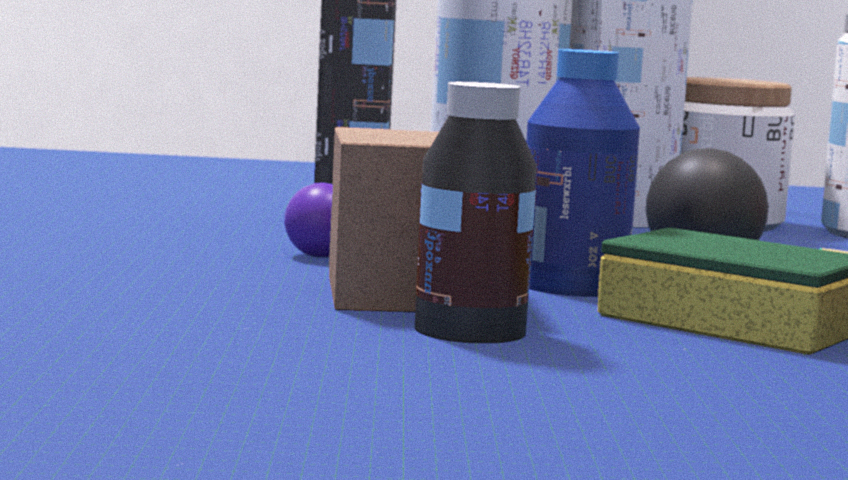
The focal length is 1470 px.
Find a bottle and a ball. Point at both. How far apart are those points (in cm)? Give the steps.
Bottle: at (581, 173), depth ≈ 70.7 cm
Ball: at (310, 219), depth ≈ 76.7 cm
Gap in the image plane ≈ 13.7 cm
Depth gap = 76.7 − 70.7 = 6.0 cm
Total distance = √(gap in the image plane² + depth gap²) = √(13.7² + 6.0²) = 15.0 cm
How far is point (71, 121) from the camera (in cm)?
344.8
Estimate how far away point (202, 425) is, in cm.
47.0
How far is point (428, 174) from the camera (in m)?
0.607
